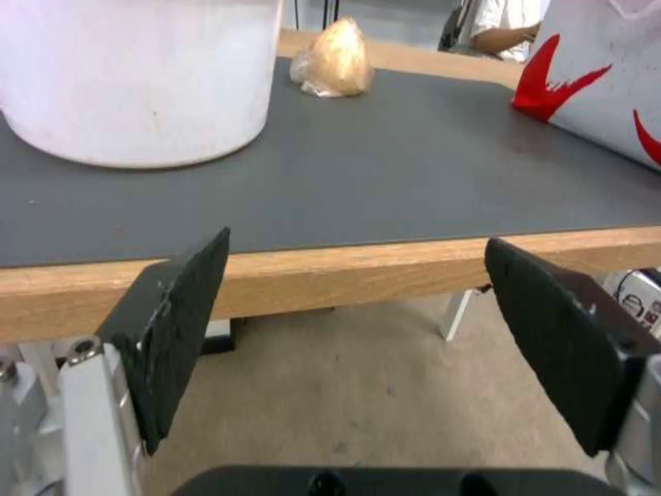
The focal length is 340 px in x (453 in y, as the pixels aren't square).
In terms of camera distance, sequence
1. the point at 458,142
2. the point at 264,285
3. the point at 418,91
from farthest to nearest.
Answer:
1. the point at 418,91
2. the point at 458,142
3. the point at 264,285

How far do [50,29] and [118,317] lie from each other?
158 millimetres

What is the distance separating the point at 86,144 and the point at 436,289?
0.754 feet

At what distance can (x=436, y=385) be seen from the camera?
1.137 m

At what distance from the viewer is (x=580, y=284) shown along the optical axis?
91mm

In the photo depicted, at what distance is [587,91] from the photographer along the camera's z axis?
0.422m

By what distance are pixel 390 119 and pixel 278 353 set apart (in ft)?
2.903

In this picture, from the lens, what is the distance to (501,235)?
9.46 inches

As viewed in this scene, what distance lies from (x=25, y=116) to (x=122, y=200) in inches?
2.99

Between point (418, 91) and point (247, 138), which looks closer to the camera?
point (247, 138)

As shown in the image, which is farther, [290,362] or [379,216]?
[290,362]

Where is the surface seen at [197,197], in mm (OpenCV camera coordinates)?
(-83, -24, 211)

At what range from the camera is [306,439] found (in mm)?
942

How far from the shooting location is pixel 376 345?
1225mm

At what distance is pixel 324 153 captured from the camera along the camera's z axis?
0.284 m

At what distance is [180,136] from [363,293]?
13.8cm

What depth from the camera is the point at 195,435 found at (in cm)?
90.8

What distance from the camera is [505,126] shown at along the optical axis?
1.425ft

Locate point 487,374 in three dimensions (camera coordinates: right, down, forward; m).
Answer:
(0.573, 0.344, 1.208)

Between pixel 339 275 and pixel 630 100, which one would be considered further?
pixel 630 100

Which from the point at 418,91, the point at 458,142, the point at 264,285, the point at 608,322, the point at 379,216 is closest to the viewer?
the point at 608,322

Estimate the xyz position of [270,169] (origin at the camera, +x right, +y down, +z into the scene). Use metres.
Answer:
(-0.043, -0.044, 0.250)

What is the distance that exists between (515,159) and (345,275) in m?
0.259
